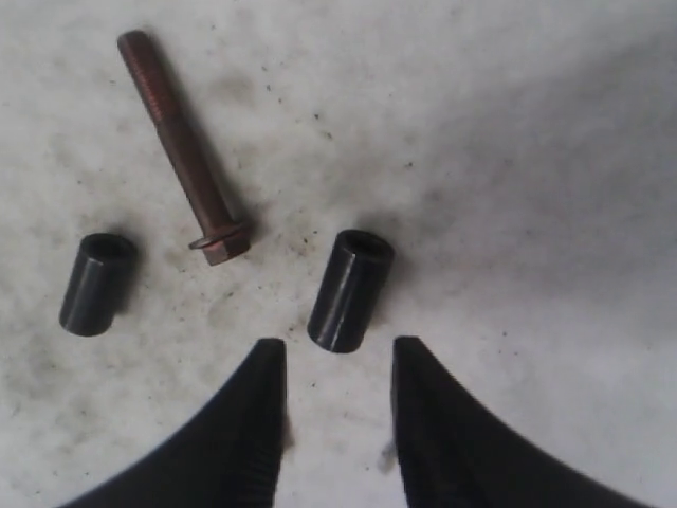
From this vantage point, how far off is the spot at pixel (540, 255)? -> 14.5 cm
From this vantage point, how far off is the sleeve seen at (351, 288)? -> 14.9 cm
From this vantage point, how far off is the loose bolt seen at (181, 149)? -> 15.8 cm
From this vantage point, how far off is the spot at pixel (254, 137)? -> 16.0 cm
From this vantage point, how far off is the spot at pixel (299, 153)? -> 15.7 cm
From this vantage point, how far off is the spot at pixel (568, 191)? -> 13.8 cm
